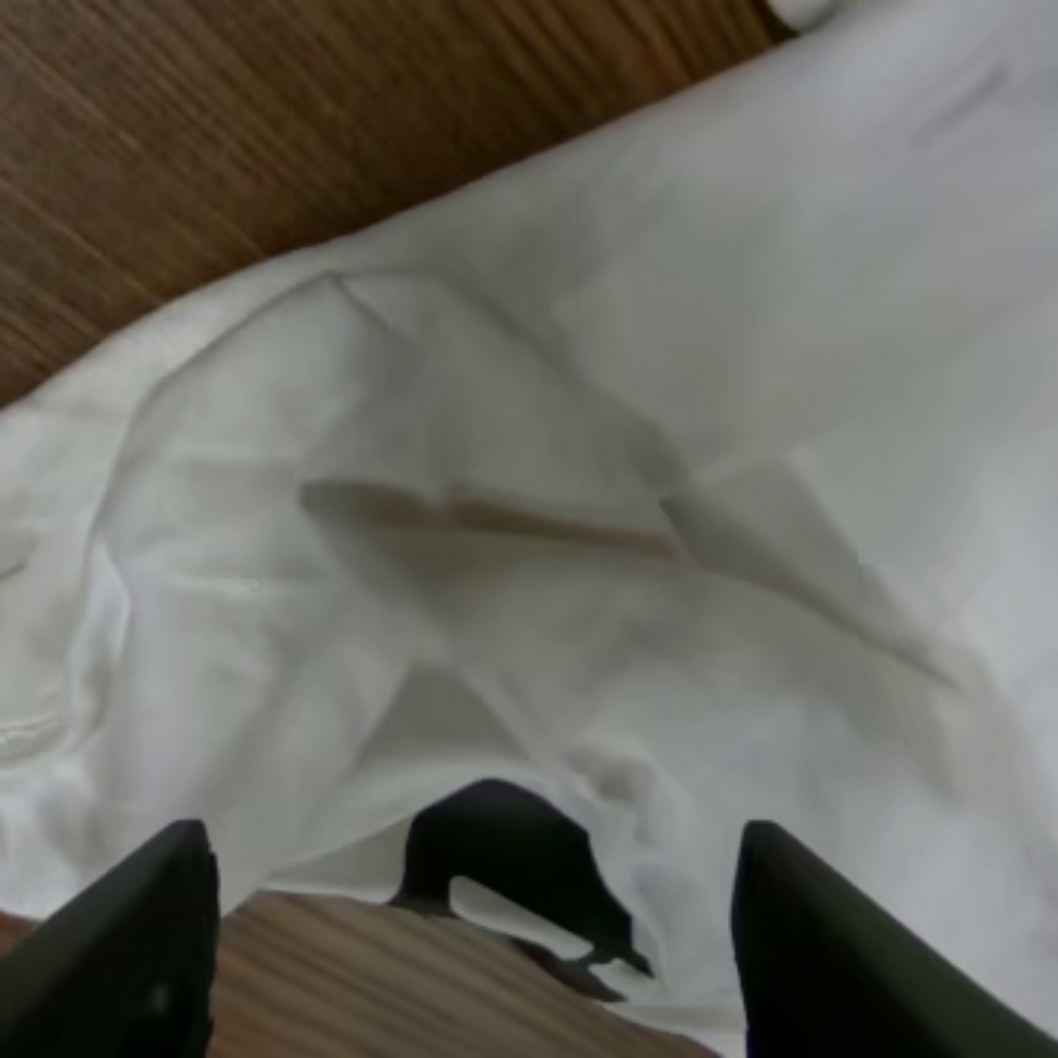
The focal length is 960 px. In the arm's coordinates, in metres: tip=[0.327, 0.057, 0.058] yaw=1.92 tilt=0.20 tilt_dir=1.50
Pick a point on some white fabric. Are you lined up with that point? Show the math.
White fabric: pixel (797, 474)
Going straight down, the gripper lands at: (401, 529)
Error right in the image ≈ 0.070 m
Error up in the image ≈ 0.001 m
Image right, in the arm's axes = (cos(yaw), sin(yaw)) = (cos(1.92), sin(1.92)) = (-0.342, 0.940)
Image up, in the arm's axes = (-sin(yaw), cos(yaw)) = (-0.940, -0.342)
Move = error right × image right + error up × image up = 0.070 × (-0.342, 0.940) + 0.001 × (-0.940, -0.342) = (-0.025, 0.065) m
Target = tip + move = (0.327, 0.057) + (-0.025, 0.065) = (0.302, 0.122) m
Length of the move = √((-0.025)² + 0.065²) = 0.070 m
Lined up (within 0.02 m)? 0.070 ≥ 0.02, so no
